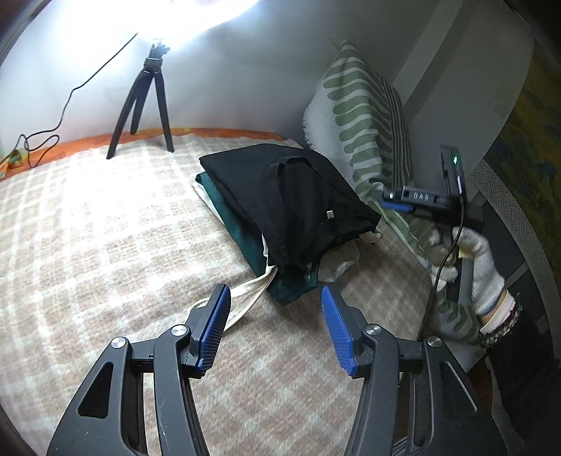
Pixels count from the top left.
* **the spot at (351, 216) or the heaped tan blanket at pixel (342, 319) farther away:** Not in view
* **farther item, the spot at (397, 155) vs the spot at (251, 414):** The spot at (397, 155)
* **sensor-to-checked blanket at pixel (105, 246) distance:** 7.1 inches
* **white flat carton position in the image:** No white flat carton visible
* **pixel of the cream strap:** (245, 298)
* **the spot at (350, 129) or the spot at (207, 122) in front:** The spot at (207, 122)
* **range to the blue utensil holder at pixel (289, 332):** No blue utensil holder in this image
